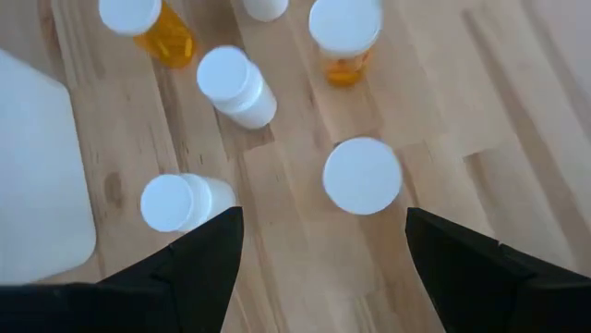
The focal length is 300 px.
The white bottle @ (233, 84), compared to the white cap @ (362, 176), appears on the left side in the image.
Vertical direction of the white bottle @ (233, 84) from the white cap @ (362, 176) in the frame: up
